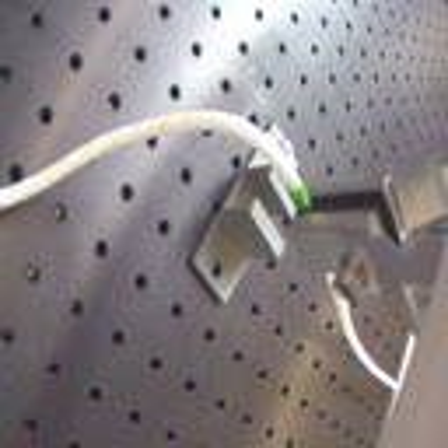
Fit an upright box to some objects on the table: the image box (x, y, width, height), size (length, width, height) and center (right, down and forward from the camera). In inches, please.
1. metal bracket: [192, 154, 106, 147]; [2.6, 1.2, 1.2]; [0.6, 0.1, 8.2] in

